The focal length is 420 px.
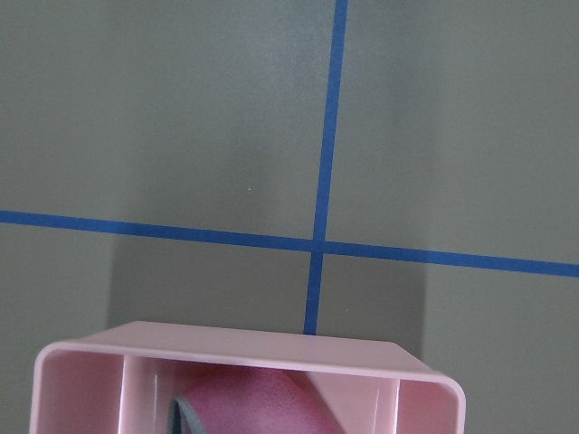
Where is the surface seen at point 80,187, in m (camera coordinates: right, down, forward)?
(-0.176, -0.023, 0.350)

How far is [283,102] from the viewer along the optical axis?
346mm

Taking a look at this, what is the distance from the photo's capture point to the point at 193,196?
0.347m

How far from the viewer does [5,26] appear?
0.355m

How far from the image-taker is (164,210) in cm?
34.7

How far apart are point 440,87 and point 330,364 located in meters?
0.238

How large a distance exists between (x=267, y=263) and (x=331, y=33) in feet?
0.648

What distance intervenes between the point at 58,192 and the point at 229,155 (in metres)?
0.147

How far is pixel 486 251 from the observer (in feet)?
1.113

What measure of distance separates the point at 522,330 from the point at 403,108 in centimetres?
20.4

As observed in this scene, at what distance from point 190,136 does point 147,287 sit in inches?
5.16

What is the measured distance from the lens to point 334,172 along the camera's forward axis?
1.129ft

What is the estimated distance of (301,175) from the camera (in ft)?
1.131

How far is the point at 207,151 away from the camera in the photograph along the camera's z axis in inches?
13.68

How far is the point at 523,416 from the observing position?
33.6 cm

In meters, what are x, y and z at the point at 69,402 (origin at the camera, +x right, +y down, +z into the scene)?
(-0.145, 0.123, 0.273)

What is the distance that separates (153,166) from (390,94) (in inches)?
8.07

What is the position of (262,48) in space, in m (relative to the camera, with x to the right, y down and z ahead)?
(-0.023, -0.139, 0.348)
